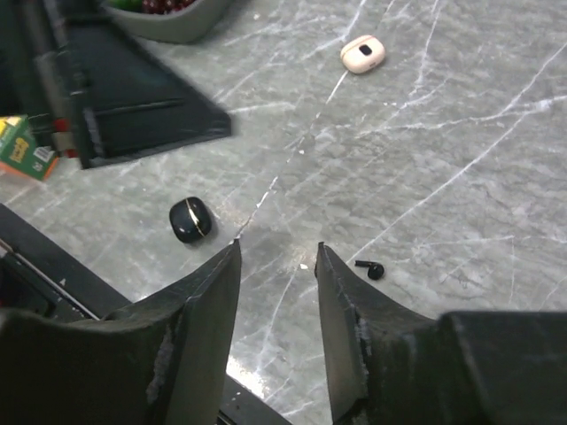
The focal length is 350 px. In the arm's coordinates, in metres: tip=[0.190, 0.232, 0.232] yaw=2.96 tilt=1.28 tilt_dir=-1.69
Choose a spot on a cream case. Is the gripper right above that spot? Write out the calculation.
Cream case: pixel (363, 53)
Going straight down, the gripper lands at: (332, 313)
Error right in the image ≈ 0.057 m
Error up in the image ≈ 0.314 m
Image right, in the arm's axes = (cos(yaw), sin(yaw)) = (cos(2.96), sin(2.96)) = (-0.984, 0.181)
Image up, in the arm's axes = (-sin(yaw), cos(yaw)) = (-0.181, -0.984)
Move = error right × image right + error up × image up = 0.057 × (-0.984, 0.181) + 0.314 × (-0.181, -0.984) = (-0.113, -0.299) m
New position = tip + move = (0.190, 0.232) + (-0.113, -0.299) = (0.077, -0.067) m
Distance to move = √((-0.113)² + (-0.299)²) = 0.320 m
Lined up (within 0.02 m)? 0.320 ≥ 0.02, so no
